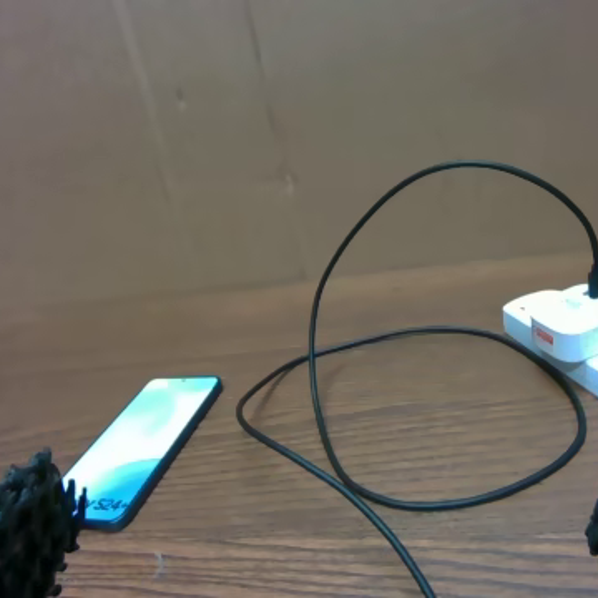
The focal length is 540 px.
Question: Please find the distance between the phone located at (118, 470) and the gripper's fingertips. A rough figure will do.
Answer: The gap is 34 centimeters.

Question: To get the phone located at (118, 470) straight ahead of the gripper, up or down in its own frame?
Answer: Shift down.

